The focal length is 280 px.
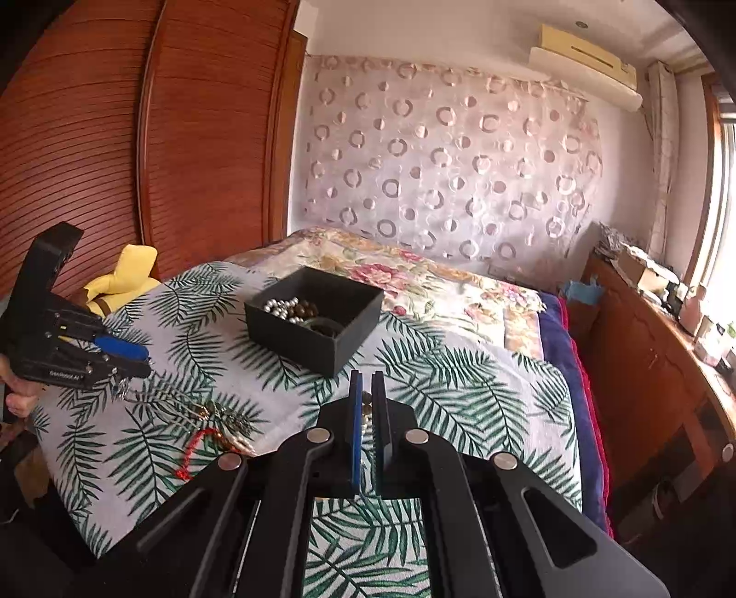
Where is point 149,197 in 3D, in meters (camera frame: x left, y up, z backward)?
(0.747, 0.388, -0.697)

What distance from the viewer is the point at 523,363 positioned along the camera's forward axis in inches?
13.97

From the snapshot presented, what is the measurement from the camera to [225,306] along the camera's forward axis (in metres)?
0.40

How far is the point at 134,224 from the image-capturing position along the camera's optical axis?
0.69 m

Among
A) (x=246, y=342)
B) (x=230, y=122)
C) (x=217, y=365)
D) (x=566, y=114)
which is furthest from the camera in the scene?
(x=566, y=114)

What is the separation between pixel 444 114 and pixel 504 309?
146.0cm

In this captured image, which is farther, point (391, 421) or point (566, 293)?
point (566, 293)

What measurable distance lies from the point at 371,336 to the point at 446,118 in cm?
193.8

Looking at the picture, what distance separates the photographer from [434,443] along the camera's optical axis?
75 millimetres

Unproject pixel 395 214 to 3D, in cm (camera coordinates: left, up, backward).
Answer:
(-21.6, 74.0, -208.5)

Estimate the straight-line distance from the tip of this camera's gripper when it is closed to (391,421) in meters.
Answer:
0.04

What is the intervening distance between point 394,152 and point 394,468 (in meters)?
2.17

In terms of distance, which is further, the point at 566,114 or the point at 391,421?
the point at 566,114

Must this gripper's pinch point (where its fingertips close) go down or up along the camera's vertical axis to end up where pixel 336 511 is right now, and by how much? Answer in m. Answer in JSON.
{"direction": "down", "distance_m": 0.119}

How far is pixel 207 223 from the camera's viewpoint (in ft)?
3.34

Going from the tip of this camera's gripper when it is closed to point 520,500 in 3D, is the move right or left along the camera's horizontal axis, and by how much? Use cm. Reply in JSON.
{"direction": "right", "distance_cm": 3.6}

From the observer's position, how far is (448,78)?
1443 mm

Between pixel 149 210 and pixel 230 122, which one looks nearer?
pixel 149 210

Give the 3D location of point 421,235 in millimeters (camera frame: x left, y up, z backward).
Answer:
(-417, 576, -2094)

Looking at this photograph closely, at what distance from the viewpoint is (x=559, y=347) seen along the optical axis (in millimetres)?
909

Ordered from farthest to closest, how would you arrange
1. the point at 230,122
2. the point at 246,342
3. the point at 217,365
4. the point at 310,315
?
the point at 230,122 → the point at 310,315 → the point at 246,342 → the point at 217,365

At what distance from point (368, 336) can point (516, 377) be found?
0.21 meters

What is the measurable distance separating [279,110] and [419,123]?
1.05 m

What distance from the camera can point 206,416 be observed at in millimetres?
233

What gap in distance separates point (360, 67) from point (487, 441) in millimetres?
2421

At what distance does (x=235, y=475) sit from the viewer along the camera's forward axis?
0.203 ft

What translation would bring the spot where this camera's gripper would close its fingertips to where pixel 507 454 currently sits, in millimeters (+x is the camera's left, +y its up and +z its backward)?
(-40, -5, 62)
